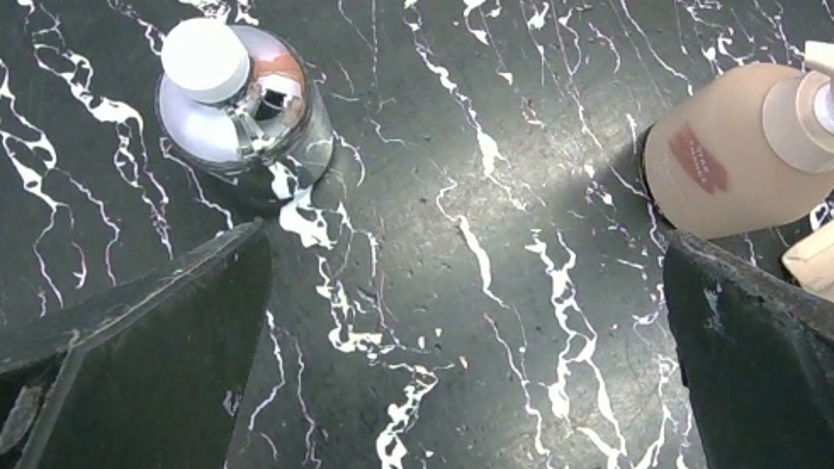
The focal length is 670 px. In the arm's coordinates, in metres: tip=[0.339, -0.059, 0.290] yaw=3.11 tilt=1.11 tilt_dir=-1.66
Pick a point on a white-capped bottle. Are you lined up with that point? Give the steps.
White-capped bottle: at (240, 107)
Where the gripper would land if it went straight down: (415, 291)
Offset right in the picture ≈ -0.084 m
Offset up in the picture ≈ 0.073 m
Picture right, in the arm's axes = (cos(yaw), sin(yaw)) = (cos(3.11), sin(3.11)) = (-1.000, 0.032)
Picture up, in the arm's axes = (-sin(yaw), cos(yaw)) = (-0.032, -1.000)
Move = offset right · picture right + offset up · picture up = -0.084 · (-1.000, 0.032) + 0.073 · (-0.032, -1.000) = (0.082, -0.076) m
New position = tip + move = (0.339, -0.059) + (0.082, -0.076) = (0.421, -0.135) m
Length of the move = √(0.082² + (-0.076)²) = 0.112 m
Lined up (within 0.02 m)? 0.112 ≥ 0.02, so no
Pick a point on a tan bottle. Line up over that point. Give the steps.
Tan bottle: at (753, 150)
Where the gripper would land if it went straight down: (415, 291)
Offset right in the picture ≈ 0.150 m
Offset up in the picture ≈ 0.061 m
Picture right, in the arm's axes = (cos(yaw), sin(yaw)) = (cos(3.11), sin(3.11)) = (-1.000, 0.032)
Picture up, in the arm's axes = (-sin(yaw), cos(yaw)) = (-0.032, -1.000)
Move = offset right · picture right + offset up · picture up = 0.150 · (-1.000, 0.032) + 0.061 · (-0.032, -1.000) = (-0.152, -0.056) m
New position = tip + move = (0.339, -0.059) + (-0.152, -0.056) = (0.187, -0.115) m
Length of the move = √((-0.152)² + (-0.056)²) = 0.162 m
Already lined up (within 0.02 m)? 0.162 ≥ 0.02, so no
